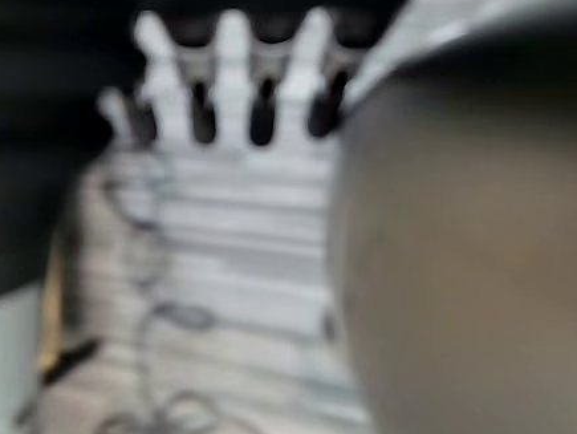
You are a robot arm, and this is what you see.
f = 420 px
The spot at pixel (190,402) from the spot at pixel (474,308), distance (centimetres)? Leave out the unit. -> 67.1
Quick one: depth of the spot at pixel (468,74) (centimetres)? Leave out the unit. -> 17.2
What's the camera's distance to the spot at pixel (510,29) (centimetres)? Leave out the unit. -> 17.2
